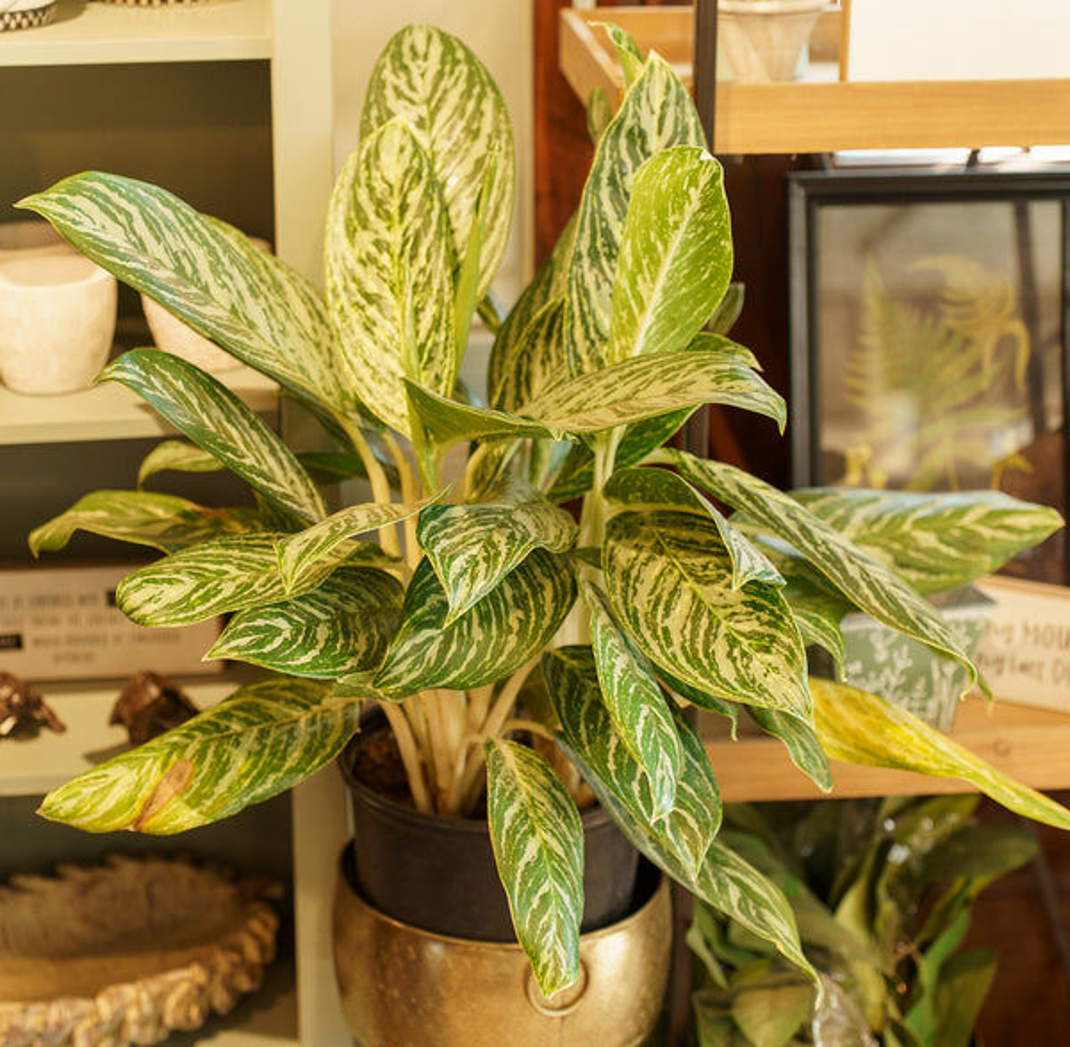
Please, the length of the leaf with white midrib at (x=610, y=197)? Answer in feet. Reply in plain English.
It's about 0.7 ft long.
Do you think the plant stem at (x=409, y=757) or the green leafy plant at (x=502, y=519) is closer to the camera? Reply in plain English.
The nearer one is the green leafy plant.
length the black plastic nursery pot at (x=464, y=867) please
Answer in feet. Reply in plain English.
Best guess, 0.7 ft.
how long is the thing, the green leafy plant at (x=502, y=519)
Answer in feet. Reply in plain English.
It's about 2.6 ft long.
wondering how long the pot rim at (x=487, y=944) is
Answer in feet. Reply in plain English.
Estimated 0.8 ft.
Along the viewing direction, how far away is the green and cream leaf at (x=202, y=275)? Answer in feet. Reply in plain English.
4.3 ft.
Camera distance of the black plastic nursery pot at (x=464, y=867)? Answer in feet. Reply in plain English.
4.7 ft, roughly.
